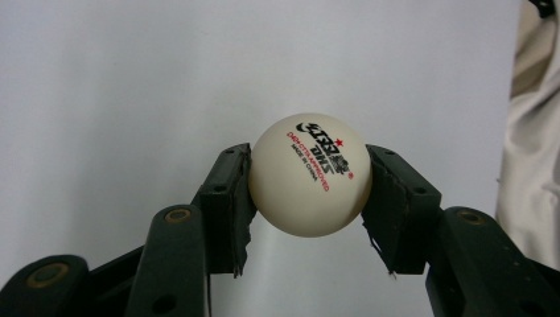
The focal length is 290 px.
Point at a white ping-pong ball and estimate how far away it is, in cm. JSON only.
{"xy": [309, 173], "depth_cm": 6.9}
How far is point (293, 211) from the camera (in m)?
0.07
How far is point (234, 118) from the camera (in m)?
0.17
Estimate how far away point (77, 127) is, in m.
0.16
